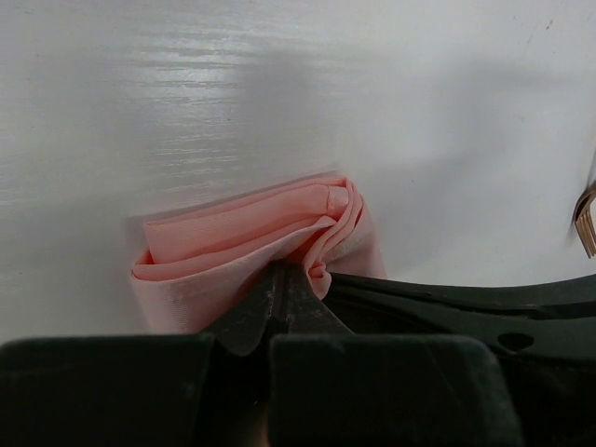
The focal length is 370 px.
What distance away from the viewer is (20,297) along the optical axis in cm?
10.4

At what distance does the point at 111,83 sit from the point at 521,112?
0.720 feet

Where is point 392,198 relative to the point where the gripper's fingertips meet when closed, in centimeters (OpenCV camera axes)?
(5.1, -3.1, 2.9)

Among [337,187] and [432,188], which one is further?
[432,188]

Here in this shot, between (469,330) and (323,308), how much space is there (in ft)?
0.157

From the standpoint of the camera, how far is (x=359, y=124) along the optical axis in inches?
5.92

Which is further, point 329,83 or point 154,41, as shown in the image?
point 329,83

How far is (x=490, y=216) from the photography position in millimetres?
240

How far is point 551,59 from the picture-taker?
0.213 meters

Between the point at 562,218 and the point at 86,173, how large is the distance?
0.353 m

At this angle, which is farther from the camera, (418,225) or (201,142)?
(418,225)

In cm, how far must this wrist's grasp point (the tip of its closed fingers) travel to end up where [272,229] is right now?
2.1

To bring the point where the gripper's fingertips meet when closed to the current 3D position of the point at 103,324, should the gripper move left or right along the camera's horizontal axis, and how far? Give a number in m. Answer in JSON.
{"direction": "left", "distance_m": 0.060}

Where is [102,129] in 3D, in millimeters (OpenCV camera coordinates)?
(-55, -27, 100)

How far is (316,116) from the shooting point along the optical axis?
0.451 feet

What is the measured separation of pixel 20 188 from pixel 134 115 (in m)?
0.035

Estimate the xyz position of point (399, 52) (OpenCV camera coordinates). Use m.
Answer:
(0.041, -0.072, 0.149)

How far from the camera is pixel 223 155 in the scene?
4.83 inches

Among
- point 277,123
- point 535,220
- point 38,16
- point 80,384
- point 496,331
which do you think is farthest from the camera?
point 535,220

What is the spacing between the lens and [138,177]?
11.0 cm

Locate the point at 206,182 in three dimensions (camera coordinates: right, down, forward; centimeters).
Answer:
(-3.2, -1.6, 12.3)

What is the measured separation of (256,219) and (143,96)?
0.053m

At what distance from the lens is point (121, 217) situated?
112 millimetres

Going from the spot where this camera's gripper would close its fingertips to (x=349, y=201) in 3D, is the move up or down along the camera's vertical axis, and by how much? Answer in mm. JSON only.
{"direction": "up", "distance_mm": 27}

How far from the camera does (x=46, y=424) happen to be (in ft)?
0.097

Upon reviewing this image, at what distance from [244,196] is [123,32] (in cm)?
6.1

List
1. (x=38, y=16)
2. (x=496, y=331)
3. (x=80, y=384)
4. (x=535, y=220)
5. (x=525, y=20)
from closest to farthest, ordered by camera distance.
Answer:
(x=80, y=384), (x=38, y=16), (x=496, y=331), (x=525, y=20), (x=535, y=220)
